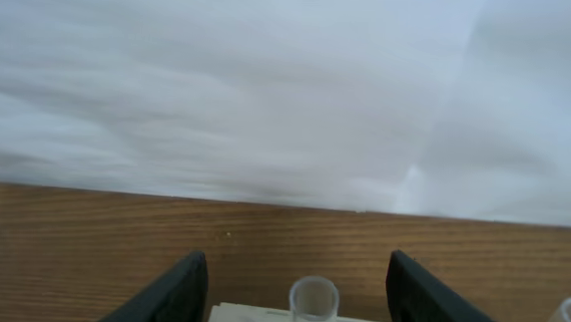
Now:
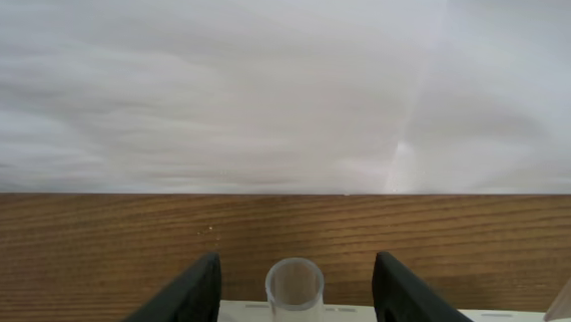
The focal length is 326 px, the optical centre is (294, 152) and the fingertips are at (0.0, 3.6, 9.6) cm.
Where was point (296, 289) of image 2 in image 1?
[315, 303]
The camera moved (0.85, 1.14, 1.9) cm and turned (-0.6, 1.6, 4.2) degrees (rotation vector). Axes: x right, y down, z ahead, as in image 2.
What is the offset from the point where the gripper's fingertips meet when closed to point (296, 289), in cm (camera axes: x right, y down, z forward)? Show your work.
Match in image 1: (315, 303)
Lens distortion: small
Without the rotation = (315, 303) rotated by (0.6, -1.6, -4.2) degrees = (317, 297)
Parallax in x = 317 - 296 = 21 px
Pixels from centre = 317 - 294 = 23 px
Depth = (focal length * move right - pixels from centre * move ahead) / parallax = (326 * 0.85 - 23 * 1.9) / 21 = (277.1 - 43.7) / 21 = 233.4 / 21 = 11.1 cm
Right of the camera = (x - centre x) * depth / focal length = (296 - 294) * 11.1 / 326 = 0.1 cm
Down from the camera = (y - centre y) * depth / focal length = (289 - 152) * 11.1 / 326 = 4.7 cm
Offset = (right, down, depth) - fingertips = (0.1, 4.7, 11.1) - (0.0, 3.6, 9.6) = (0.1, 1.1, 1.5) cm
Would closing now pinch that exact spot? maybe
